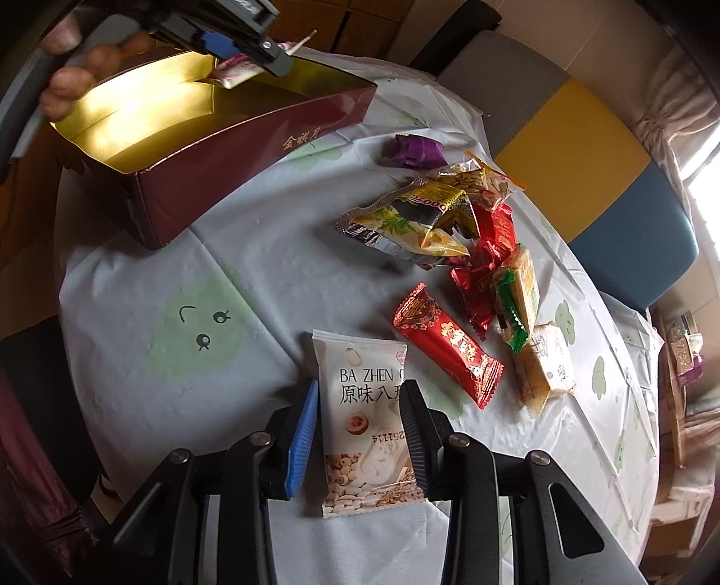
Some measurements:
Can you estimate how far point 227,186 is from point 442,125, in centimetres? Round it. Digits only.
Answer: 36
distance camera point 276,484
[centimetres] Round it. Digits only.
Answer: 6
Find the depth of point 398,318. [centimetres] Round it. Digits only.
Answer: 15
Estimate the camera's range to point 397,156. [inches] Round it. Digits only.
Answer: 9
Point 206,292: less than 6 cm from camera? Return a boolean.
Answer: False
